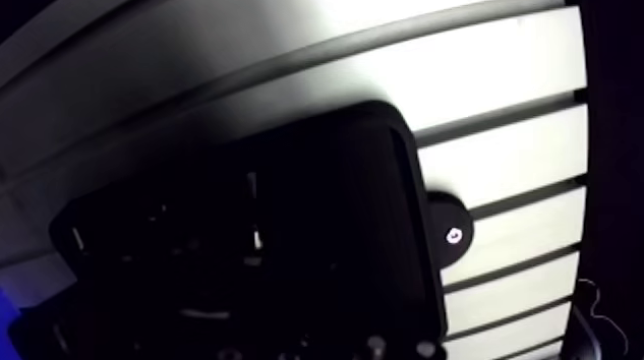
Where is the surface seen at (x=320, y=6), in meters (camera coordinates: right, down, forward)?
(0.000, -0.070, 0.146)

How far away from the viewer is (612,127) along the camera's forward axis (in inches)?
6.90

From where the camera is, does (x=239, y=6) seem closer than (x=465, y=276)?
Yes

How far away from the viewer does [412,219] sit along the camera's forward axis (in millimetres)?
186

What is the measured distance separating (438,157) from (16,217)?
0.848 feet

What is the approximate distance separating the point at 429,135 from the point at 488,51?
4.9 cm

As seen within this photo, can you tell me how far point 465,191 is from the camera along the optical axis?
0.186 m

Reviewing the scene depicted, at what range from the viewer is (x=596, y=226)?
217mm

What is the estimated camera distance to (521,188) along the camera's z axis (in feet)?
0.607

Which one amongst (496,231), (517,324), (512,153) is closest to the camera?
(512,153)

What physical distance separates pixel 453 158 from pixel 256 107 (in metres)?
0.094

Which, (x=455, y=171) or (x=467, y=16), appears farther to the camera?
(x=455, y=171)

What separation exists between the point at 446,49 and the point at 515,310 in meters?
0.180

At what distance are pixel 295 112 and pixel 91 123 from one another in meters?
0.103

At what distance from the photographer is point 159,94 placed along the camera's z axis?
0.163m

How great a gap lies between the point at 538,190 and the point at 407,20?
0.116 meters

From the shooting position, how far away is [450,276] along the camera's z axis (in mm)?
213

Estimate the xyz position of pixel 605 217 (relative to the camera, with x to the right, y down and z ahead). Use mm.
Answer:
(195, 24, 215)

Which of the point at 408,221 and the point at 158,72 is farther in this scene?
the point at 408,221

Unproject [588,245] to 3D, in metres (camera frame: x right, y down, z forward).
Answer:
(0.188, 0.045, 0.225)

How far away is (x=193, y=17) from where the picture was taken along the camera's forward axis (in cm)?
14.7

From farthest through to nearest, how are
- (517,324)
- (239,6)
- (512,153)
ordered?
1. (517,324)
2. (512,153)
3. (239,6)

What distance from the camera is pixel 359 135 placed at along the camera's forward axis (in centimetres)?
16.7
